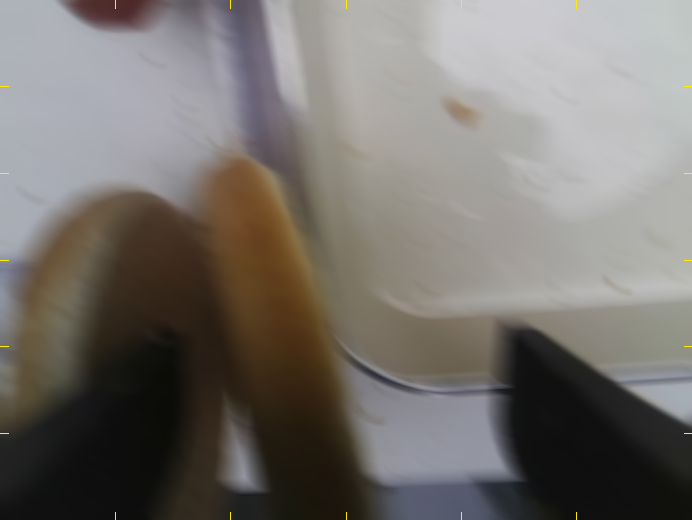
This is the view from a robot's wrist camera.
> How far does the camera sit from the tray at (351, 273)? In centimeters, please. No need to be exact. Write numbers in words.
eighteen centimetres
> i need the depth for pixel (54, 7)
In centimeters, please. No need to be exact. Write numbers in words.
sixteen centimetres
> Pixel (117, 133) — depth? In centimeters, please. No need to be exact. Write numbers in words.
seventeen centimetres
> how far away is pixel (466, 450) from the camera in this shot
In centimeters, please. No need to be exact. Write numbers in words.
twenty-one centimetres
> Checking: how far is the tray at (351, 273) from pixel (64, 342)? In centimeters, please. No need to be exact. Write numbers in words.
nine centimetres
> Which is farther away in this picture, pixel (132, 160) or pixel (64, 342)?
pixel (132, 160)
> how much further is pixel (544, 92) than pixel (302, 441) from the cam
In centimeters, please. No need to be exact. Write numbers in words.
six centimetres
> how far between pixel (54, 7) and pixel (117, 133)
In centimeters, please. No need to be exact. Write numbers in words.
four centimetres
